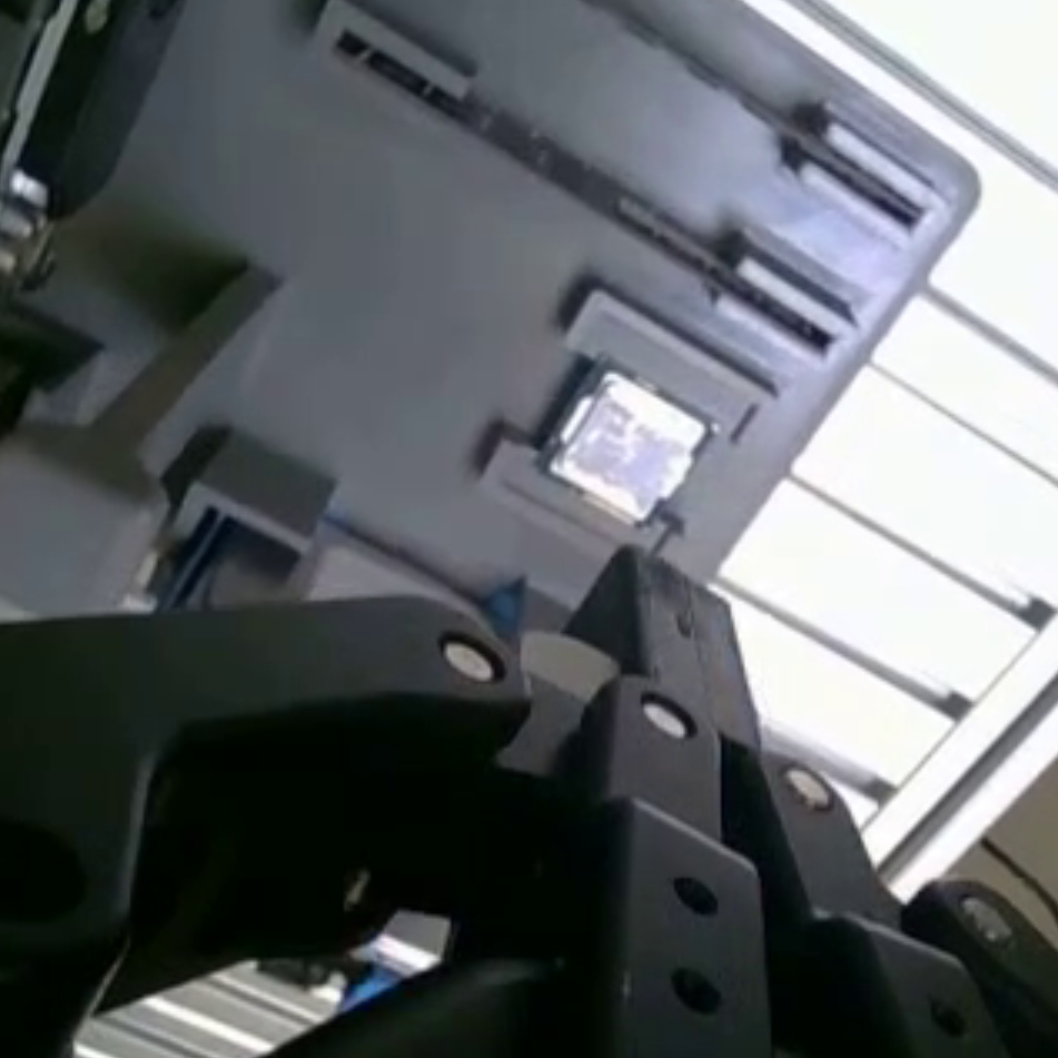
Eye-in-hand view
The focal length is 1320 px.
In this picture, how far from the camera is the square silver processor chip, in mm? A rough figure will do. Return JSON.
Answer:
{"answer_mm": 354}
The square silver processor chip: how wide, in mm? A rough figure will do. Return JSON.
Answer:
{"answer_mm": 35}
